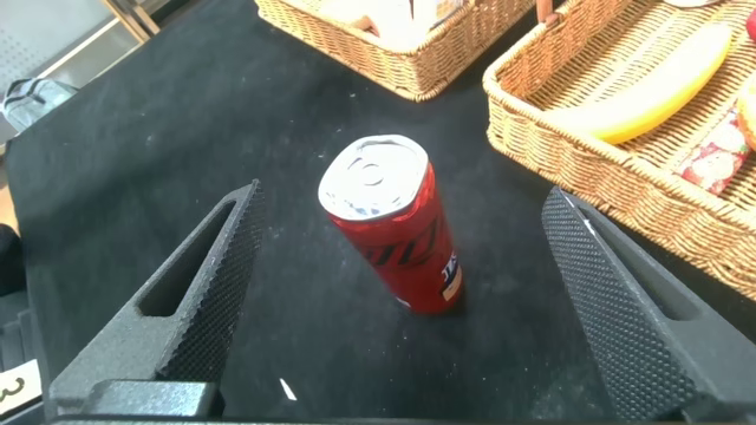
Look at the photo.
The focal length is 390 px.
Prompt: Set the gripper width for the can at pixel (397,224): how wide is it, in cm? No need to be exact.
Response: 5 centimeters.

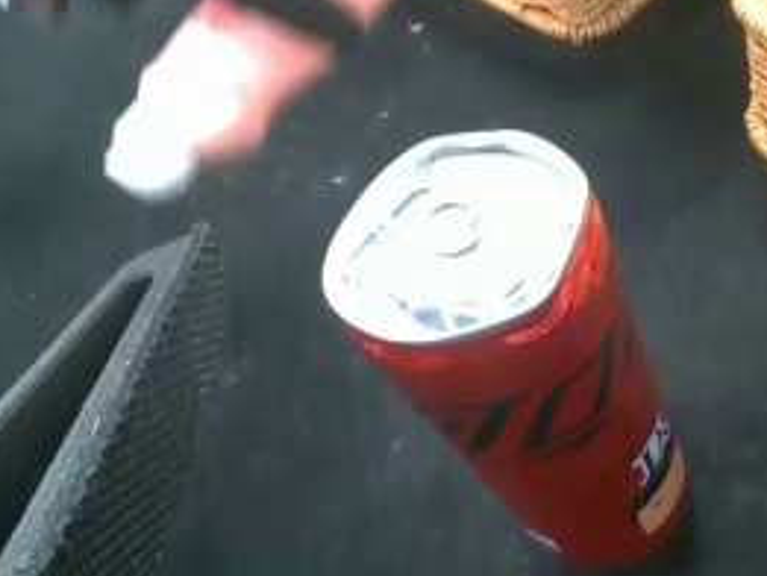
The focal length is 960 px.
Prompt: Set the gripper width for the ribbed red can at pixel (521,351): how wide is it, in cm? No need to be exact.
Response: 5 centimeters.

